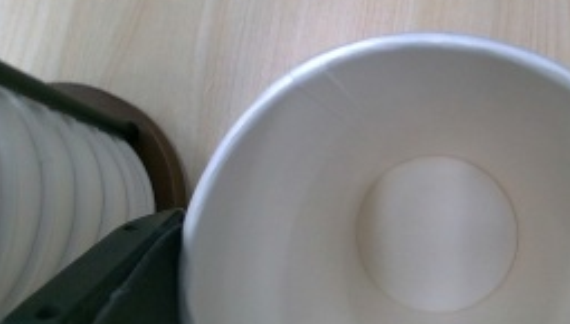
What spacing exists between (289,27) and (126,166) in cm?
8.9

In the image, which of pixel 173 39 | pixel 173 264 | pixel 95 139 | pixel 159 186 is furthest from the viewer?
pixel 173 39

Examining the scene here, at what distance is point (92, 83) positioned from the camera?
230 millimetres

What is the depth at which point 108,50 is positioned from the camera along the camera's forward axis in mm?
232

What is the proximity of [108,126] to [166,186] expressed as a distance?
0.031 metres

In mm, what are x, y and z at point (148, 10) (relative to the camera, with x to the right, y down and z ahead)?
(-59, -67, 232)

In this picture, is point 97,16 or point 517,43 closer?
point 517,43

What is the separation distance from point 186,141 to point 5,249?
0.093 meters

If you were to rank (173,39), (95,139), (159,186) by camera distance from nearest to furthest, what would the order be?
1. (95,139)
2. (159,186)
3. (173,39)

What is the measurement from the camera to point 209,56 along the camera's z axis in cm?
22.1

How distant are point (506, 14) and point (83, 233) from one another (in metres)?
0.181

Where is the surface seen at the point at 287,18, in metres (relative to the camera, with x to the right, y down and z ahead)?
(0.002, -0.062, 0.218)

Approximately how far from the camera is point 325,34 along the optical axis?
0.213m

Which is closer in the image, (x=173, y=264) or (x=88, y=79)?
(x=173, y=264)

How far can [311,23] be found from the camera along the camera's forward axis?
21.5cm

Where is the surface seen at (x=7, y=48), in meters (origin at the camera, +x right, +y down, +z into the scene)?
(-0.123, -0.050, 0.242)

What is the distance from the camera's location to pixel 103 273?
0.070m

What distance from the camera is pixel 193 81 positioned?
221mm

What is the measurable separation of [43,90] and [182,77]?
7.3 centimetres

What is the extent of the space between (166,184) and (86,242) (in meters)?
0.045

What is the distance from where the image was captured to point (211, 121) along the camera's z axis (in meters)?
0.215

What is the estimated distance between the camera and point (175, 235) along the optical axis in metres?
0.084

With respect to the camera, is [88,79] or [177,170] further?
[88,79]
